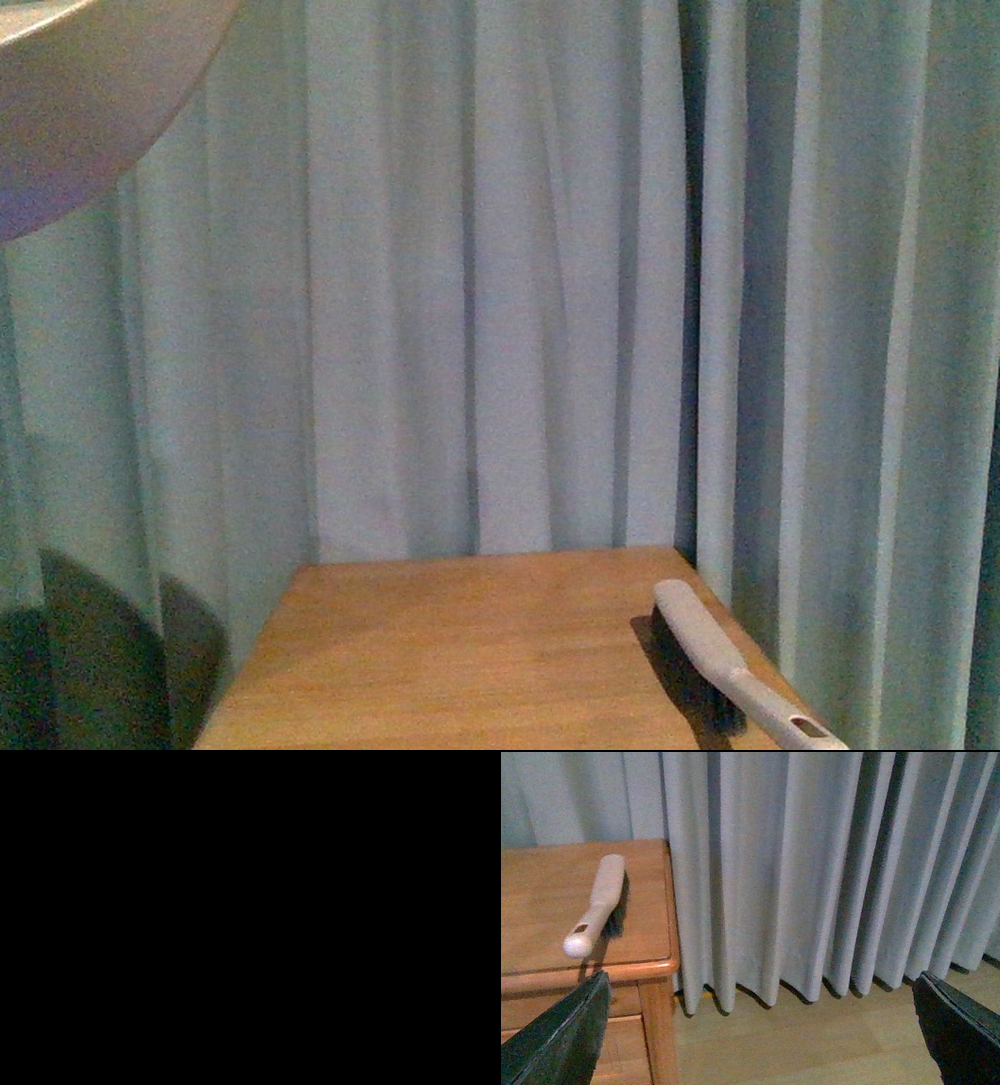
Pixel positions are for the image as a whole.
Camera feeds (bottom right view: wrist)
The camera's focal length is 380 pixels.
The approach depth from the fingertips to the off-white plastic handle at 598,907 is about 299 mm.
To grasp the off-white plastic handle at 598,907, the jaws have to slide left.
